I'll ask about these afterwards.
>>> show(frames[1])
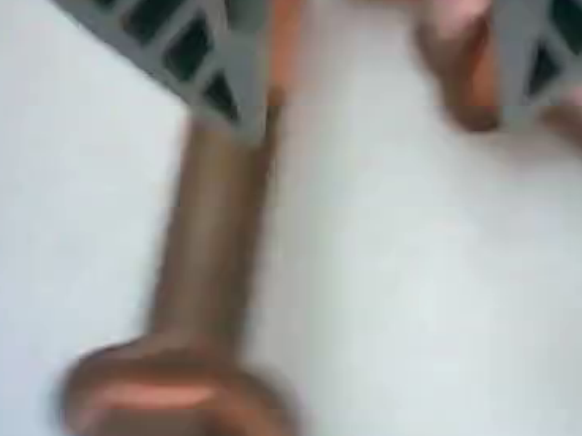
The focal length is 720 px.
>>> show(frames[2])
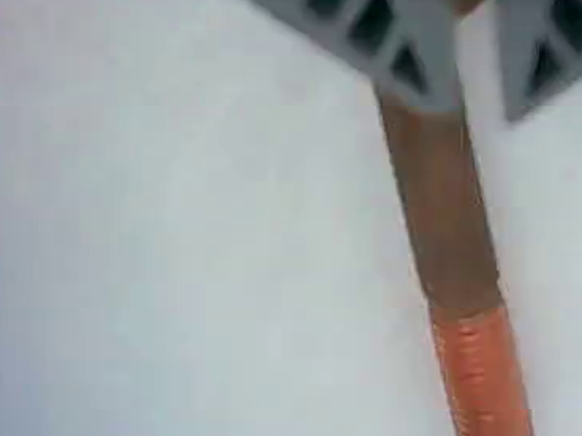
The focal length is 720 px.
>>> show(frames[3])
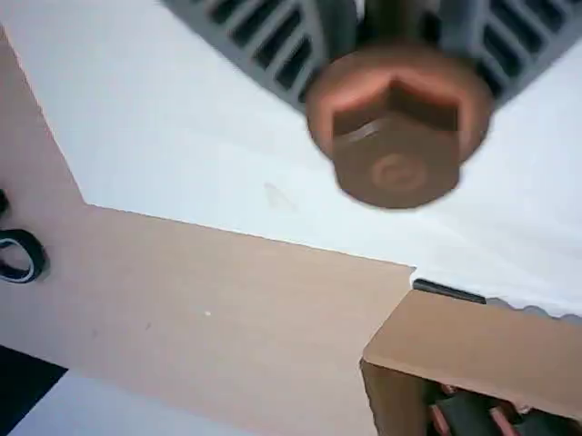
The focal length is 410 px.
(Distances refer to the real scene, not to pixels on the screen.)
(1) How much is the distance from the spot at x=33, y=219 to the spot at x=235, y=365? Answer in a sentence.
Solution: Between the spot at x=33, y=219 and the spot at x=235, y=365, the distance is 14.0cm.
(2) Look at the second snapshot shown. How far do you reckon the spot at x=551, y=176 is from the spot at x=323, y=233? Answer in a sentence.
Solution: Measured in 3D, the distance from the spot at x=551, y=176 to the spot at x=323, y=233 is 6.5cm.
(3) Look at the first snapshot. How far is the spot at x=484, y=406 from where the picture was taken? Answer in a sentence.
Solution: The distance from the camera to the spot at x=484, y=406 is 19.8cm.
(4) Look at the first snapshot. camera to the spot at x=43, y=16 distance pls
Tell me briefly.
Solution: The spot at x=43, y=16 lies at roughly 13.3cm from the camera.
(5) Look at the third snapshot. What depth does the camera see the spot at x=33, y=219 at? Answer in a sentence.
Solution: The distance from the camera to the spot at x=33, y=219 is 22.6cm.
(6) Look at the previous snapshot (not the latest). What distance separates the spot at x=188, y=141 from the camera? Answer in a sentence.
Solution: Looking through the camera, the spot at x=188, y=141 is about 20.2cm away.
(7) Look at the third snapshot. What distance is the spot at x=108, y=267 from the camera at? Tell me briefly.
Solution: The camera depth at the spot at x=108, y=267 is 23.4cm.
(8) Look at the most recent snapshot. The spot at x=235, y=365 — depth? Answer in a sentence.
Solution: Seen from the camera, the spot at x=235, y=365 lies at a depth of 24.5cm.
